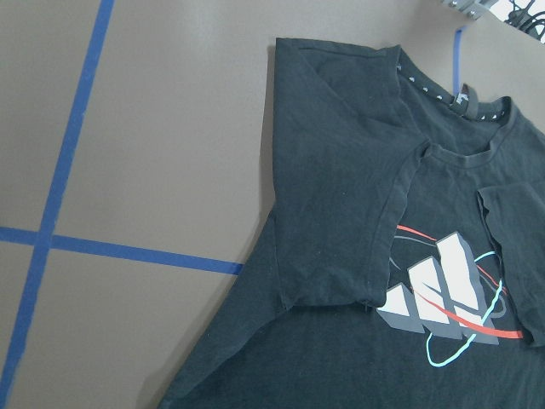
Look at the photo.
what depth is point [49, 21] at
[cm] Answer in JSON. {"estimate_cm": 31.5}
checking depth order, point [430, 84] or point [226, 245] nearer the camera? Answer in JSON. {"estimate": "point [226, 245]"}
Depth reading at point [471, 221], in cm? Answer in JSON. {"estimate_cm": 45.5}
